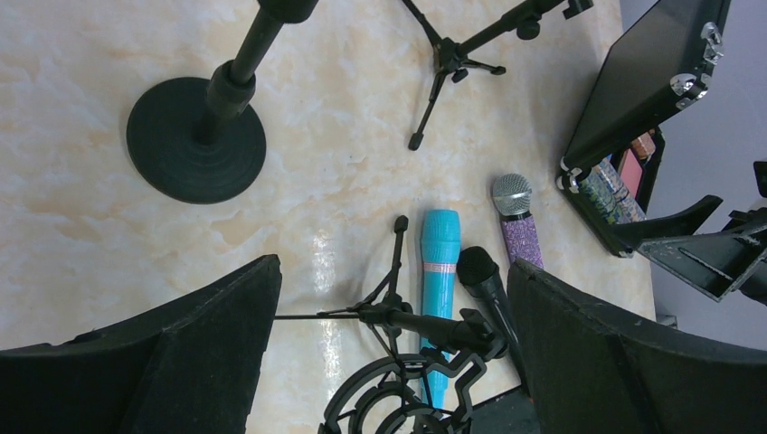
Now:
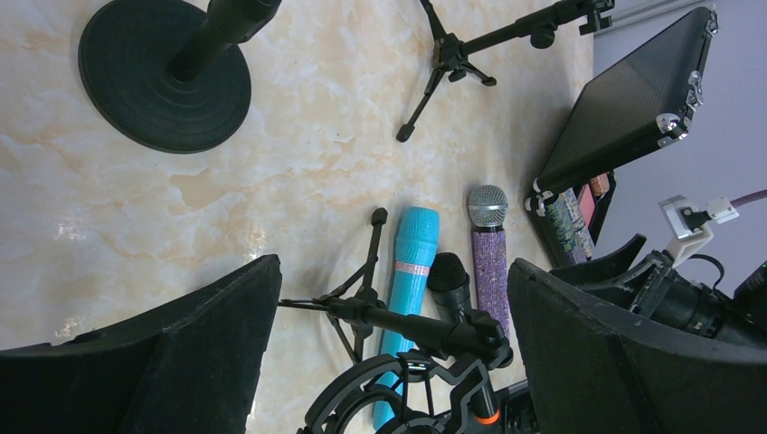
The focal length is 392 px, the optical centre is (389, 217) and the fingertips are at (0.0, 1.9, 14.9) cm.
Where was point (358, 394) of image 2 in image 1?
[373, 391]
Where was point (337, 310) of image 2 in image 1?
[365, 317]
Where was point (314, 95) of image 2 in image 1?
[323, 126]
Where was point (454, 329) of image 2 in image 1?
[457, 327]
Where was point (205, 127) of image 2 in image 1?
[231, 177]
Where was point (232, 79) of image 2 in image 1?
[247, 132]
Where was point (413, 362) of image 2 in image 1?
[410, 362]
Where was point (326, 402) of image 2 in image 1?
[338, 399]
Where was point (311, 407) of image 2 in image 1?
[329, 404]
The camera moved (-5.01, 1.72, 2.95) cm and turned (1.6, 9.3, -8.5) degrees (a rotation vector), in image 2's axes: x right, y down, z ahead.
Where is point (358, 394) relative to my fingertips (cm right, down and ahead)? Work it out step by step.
Match in image 1: (373, 391)
Lens distortion: small
Without the rotation = (373, 391) rotated by (-1.6, -9.3, 8.5) degrees = (280, 400)
Disparity in x = 280 − 358 = -78 px
Pixels from centre = 280 − 389 = -109 px
Depth = (focal length × move right − pixels from centre × move ahead) / disparity = (392 × (-5.01) − (-109) × 2.95) / (-78) = (-1963.92 − (-321.55)) / (-78) = -1642.37 / (-78) = 21.1 cm
Right of the camera = (x − centre x) × depth / focal length = (358 − 389) × 21.1 / 392 = -1.7 cm
Down from the camera = (y − centre y) × depth / focal length = (394 − 217) × 21.1 / 392 = 9.5 cm
Offset = (right, down, depth) − fingertips = (-1.7, 9.5, 21.1) − (0.0, 1.9, 14.9) = (-1.7, 7.6, 6.2) cm
Between the fingers? no
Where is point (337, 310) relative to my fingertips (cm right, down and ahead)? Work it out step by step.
Match in image 1: (365, 317)
Lens distortion: small
Without the rotation = (365, 317) rotated by (-1.6, -9.3, 8.5) degrees = (284, 322)
Disparity in x = 284 − 337 = -53 px
Pixels from centre = 284 − 389 = -105 px
Depth = (focal length × move right − pixels from centre × move ahead) / disparity = (392 × (-5.01) − (-105) × 2.95) / (-53) = (-1963.92 − (-309.75)) / (-53) = -1654.17 / (-53) = 31.2 cm
Right of the camera = (x − centre x) × depth / focal length = (337 − 389) × 31.2 / 392 = -4.1 cm
Down from the camera = (y − centre y) × depth / focal length = (310 − 217) × 31.2 / 392 = 7.4 cm
Offset = (right, down, depth) − fingertips = (-4.1, 7.4, 31.2) − (0.0, 1.9, 14.9) = (-4.1, 5.5, 16.3) cm
Between the fingers? no
